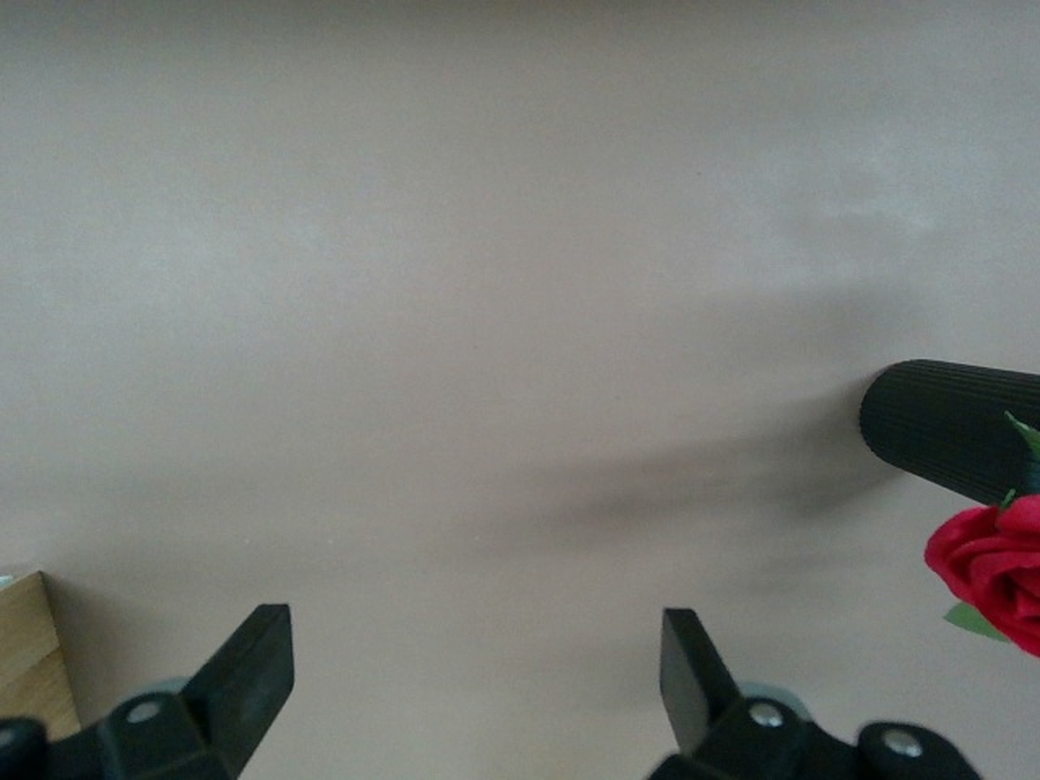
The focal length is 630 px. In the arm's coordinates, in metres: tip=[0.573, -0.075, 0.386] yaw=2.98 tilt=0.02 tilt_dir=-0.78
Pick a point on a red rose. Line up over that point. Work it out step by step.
Red rose: pixel (983, 551)
Going straight down, the gripper lands at: (514, 413)
Error right in the image ~ 0.174 m
Error up in the image ~ -0.005 m
Image right, in the arm's axes = (cos(yaw), sin(yaw)) = (cos(2.98), sin(2.98)) = (-0.987, 0.161)
Image up, in the arm's axes = (-sin(yaw), cos(yaw)) = (-0.161, -0.987)
Move = error right * image right + error up * image up = 0.174 * (-0.987, 0.161) + (-0.005) * (-0.161, -0.987) = (-0.171, 0.033) m
New position = tip + move = (0.573, -0.075) + (-0.171, 0.033) = (0.402, -0.042) m
Distance to move = sqrt((-0.171)**2 + 0.033**2) = 0.174 m
Lined up to begin with (within 0.02 m)? 0.174 >= 0.02, so no
